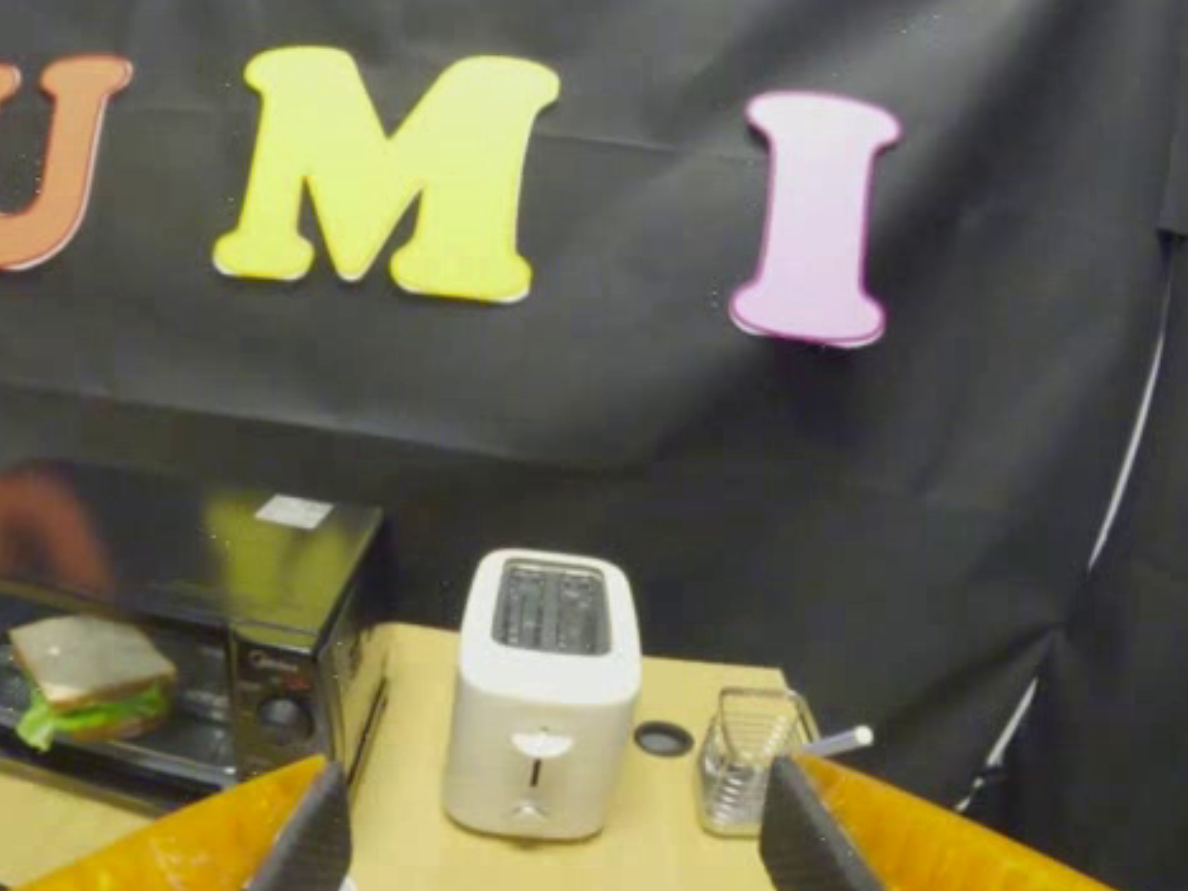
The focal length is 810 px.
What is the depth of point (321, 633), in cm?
46.0
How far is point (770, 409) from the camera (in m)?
0.82
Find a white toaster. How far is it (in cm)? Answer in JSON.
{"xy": [549, 651], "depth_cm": 52.7}
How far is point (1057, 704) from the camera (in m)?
0.83
